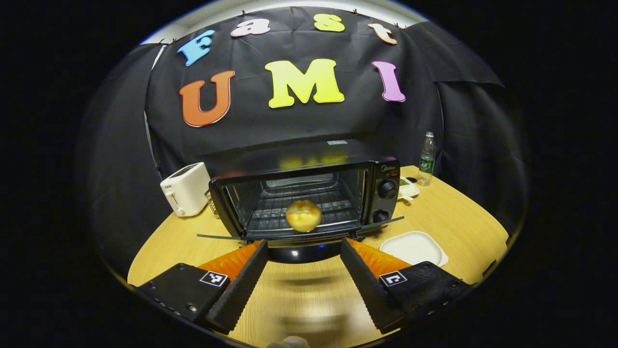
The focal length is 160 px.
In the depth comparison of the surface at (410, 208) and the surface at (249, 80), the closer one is the surface at (410, 208).
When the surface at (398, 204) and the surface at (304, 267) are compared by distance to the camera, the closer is the surface at (304, 267).
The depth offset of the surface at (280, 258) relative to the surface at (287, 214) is -13.5 cm.
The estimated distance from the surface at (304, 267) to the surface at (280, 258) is 14.3 cm.
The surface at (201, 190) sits 45.3 cm from the camera.
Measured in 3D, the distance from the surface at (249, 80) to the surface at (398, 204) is 75.9 cm.
